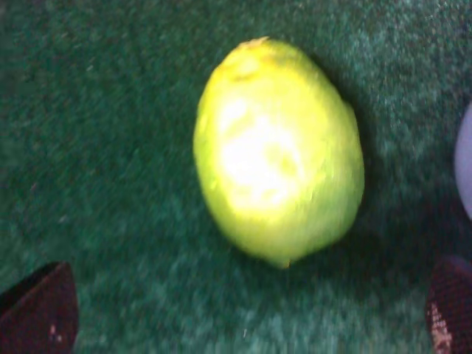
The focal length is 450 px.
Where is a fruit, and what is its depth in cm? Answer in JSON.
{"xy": [278, 151], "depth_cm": 14.6}
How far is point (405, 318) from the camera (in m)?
0.23
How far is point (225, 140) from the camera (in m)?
0.15
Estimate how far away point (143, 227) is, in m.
0.21
